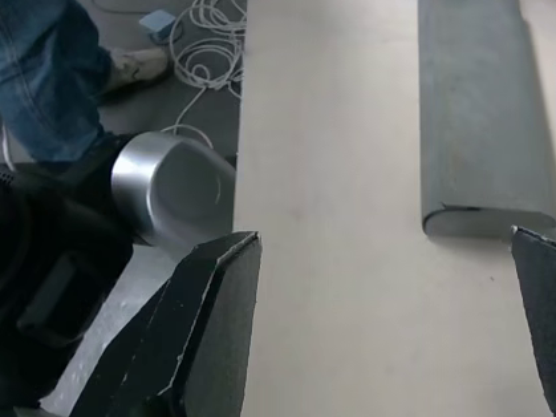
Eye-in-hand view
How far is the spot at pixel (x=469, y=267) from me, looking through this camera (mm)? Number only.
232
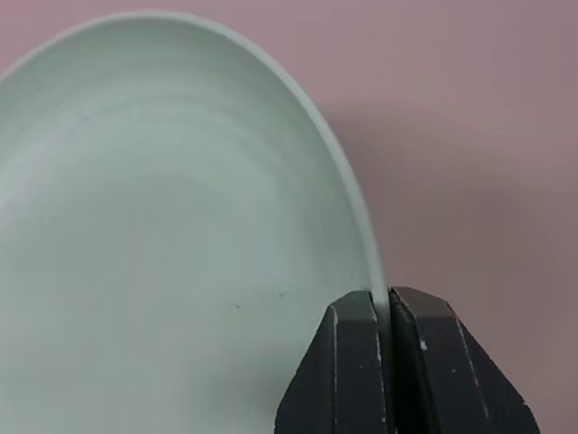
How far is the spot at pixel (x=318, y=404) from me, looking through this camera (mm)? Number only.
68
